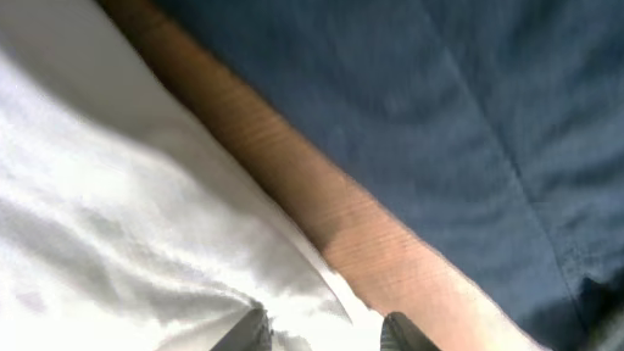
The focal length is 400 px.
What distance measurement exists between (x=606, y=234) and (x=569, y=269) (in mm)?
17

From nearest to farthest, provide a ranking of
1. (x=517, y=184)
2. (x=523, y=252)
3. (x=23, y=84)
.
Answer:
(x=23, y=84) < (x=517, y=184) < (x=523, y=252)

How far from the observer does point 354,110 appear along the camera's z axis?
0.216 ft

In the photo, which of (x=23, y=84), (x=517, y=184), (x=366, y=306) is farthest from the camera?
(x=366, y=306)

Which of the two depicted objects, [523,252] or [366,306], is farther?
[366,306]

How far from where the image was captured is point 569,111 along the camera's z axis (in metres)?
0.065

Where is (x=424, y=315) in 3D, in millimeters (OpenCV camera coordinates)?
(40, 49, 136)

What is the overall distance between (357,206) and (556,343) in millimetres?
114

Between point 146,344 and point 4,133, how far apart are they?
0.068 m

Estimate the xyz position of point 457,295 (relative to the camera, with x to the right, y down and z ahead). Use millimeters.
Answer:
(49, 40, 130)

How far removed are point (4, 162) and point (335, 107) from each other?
2.24 inches

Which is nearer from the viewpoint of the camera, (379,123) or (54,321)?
(379,123)

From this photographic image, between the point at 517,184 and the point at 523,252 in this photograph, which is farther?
the point at 523,252

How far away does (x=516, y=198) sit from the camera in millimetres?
83

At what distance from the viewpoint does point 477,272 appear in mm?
111

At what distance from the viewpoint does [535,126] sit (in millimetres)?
67

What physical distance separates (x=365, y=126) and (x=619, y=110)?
4.2cm

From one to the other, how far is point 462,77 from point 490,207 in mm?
37

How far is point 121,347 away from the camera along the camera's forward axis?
0.106 m

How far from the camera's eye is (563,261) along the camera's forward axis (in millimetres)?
104

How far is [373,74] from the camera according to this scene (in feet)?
0.200

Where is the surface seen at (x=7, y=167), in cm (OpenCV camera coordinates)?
(-5.2, -0.1, 6.9)

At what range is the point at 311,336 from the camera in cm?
12.0
